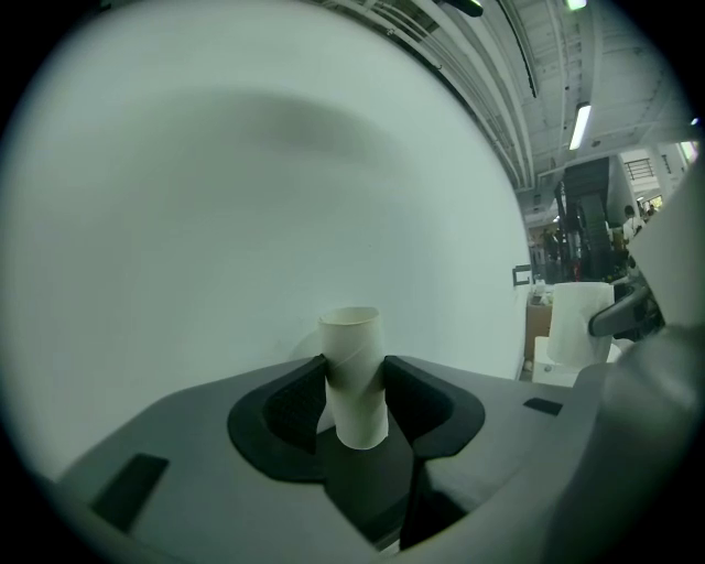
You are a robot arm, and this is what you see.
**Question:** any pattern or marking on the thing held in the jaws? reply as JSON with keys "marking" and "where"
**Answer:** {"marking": "faint diagonal seam line", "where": "around the side of the held object"}

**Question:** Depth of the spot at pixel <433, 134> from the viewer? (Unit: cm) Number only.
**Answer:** 30.0

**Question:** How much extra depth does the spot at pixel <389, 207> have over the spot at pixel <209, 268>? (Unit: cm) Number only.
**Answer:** 9.6

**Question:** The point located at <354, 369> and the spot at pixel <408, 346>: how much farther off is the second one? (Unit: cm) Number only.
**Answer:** 9.8

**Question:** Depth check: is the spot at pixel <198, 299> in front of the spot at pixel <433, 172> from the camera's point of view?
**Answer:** yes

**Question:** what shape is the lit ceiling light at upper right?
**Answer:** long thin bar

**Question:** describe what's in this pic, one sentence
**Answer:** A fisheye view of a grey gripper with black finger pads holding a whitish tube in front of a plain pale wall, with a cluttered indoor workspace off to the right.

